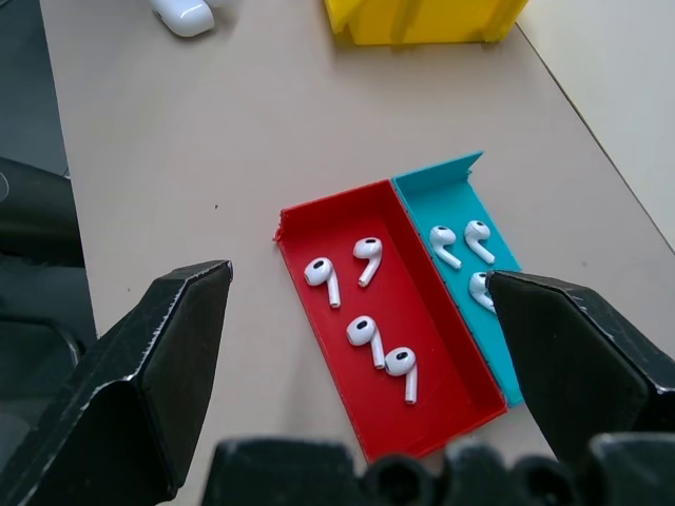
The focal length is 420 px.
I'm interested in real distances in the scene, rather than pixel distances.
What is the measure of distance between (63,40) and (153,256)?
18.7 centimetres

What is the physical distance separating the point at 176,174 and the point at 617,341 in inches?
10.23

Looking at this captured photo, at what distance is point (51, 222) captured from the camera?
0.434 m

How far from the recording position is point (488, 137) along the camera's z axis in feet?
1.078

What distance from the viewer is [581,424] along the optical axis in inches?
2.74

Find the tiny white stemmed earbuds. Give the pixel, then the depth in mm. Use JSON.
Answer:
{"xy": [361, 330], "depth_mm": 237}

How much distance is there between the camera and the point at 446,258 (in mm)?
271

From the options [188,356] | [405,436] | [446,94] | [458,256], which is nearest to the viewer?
[188,356]

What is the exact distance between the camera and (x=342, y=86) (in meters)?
0.325

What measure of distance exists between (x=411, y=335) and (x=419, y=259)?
0.046 meters

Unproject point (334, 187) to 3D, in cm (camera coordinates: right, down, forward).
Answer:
(0.2, -4.5, 28.6)

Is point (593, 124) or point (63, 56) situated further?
point (593, 124)

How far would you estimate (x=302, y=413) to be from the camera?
0.222 meters

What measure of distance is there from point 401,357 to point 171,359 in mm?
191

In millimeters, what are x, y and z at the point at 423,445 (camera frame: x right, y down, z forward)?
(47, 100, 214)

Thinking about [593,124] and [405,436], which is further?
[593,124]

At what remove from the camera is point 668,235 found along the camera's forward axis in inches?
12.27

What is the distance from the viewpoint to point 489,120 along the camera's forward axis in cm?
33.6
